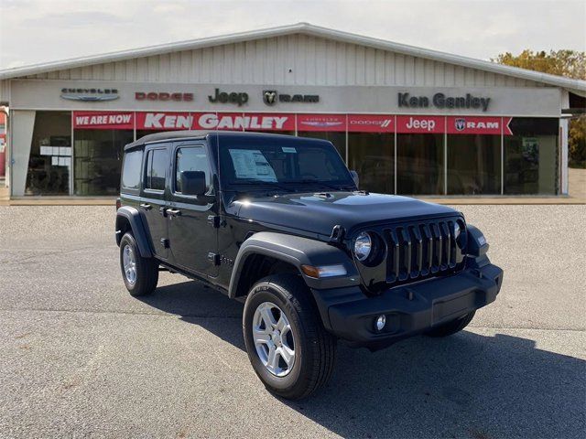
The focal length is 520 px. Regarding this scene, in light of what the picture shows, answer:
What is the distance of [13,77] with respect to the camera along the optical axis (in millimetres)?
17031

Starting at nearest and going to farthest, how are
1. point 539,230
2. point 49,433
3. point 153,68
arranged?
point 49,433 < point 539,230 < point 153,68

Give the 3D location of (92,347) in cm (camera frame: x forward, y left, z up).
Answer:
(456, 177, -113)

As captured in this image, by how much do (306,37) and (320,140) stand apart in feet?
46.7

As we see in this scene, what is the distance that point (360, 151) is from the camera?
753 inches

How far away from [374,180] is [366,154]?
1034mm

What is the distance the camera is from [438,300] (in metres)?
3.54

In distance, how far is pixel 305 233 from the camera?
3682 millimetres

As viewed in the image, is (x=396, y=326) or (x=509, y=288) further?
(x=509, y=288)

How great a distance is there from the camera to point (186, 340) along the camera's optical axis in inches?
189

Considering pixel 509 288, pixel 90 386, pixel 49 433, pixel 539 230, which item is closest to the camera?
pixel 49 433

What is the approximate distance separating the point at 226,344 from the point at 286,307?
4.75 feet

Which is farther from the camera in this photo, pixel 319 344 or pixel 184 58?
pixel 184 58

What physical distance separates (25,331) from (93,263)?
3523 mm

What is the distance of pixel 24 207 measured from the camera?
1569cm

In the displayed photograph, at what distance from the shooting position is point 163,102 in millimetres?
18078

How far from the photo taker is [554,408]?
3.51m

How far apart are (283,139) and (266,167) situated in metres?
0.48

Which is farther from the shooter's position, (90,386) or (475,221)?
(475,221)

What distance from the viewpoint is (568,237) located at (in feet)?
35.0

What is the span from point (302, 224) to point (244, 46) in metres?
16.0

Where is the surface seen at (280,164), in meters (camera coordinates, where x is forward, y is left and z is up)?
(4.96, 0.12, 0.53)

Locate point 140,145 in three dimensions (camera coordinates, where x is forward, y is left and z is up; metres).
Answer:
(6.25, 1.84, 0.89)
